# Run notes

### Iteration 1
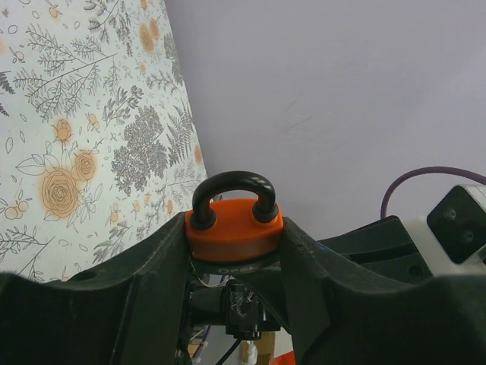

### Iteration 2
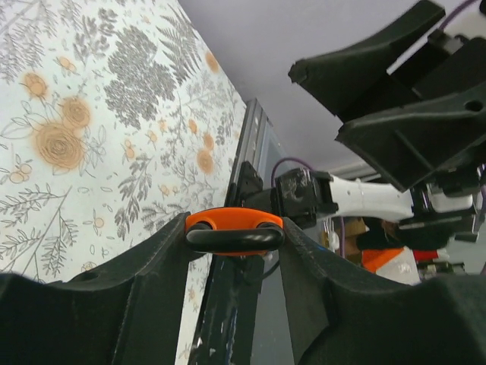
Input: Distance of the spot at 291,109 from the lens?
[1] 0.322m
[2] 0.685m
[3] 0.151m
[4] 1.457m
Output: 2
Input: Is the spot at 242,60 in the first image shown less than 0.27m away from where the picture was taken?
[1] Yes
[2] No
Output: 2
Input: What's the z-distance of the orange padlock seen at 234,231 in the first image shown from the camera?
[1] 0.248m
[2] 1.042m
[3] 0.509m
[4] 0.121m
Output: 4
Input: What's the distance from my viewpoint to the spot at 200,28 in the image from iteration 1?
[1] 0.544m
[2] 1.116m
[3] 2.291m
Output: 1
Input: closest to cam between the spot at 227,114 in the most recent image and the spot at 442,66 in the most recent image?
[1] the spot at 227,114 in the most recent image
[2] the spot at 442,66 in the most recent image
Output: 2
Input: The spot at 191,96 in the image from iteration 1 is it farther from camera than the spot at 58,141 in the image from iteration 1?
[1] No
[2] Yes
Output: 2
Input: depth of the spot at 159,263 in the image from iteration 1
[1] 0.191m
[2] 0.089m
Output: 2
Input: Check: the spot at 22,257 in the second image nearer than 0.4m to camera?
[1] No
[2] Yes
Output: 2
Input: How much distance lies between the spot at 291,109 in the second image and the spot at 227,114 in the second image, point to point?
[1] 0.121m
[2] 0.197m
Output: 2
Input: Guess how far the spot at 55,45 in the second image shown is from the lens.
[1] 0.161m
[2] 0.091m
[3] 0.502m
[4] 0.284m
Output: 4
